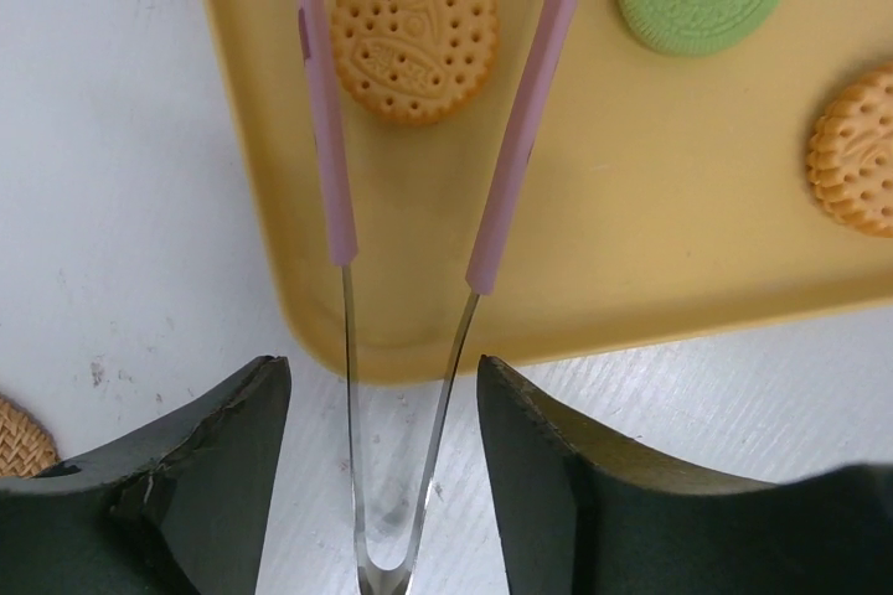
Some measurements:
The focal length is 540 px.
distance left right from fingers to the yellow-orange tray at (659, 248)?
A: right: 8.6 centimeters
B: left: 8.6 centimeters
A: right: 8.6 centimeters
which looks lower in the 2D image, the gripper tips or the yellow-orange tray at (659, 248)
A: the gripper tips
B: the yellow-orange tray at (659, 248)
A: the gripper tips
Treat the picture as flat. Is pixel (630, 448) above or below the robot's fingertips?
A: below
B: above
A: below
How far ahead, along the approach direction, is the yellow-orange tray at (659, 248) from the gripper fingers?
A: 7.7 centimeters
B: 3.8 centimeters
B: 3.8 centimeters
